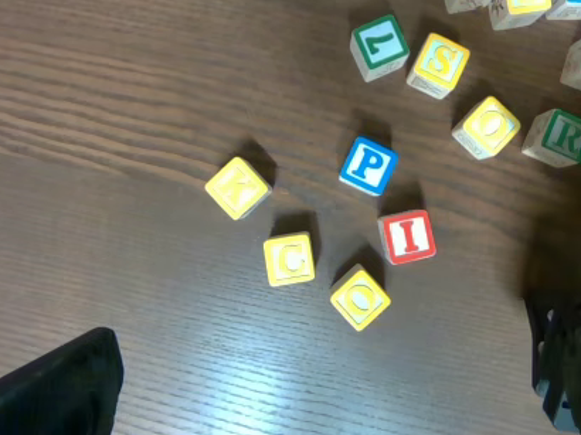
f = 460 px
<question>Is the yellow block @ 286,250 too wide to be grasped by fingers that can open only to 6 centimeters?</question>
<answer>No</answer>
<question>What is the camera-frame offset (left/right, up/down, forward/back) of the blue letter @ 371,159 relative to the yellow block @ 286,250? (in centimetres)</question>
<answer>5.5 centimeters right / 5.8 centimeters up / 0.3 centimeters forward</answer>
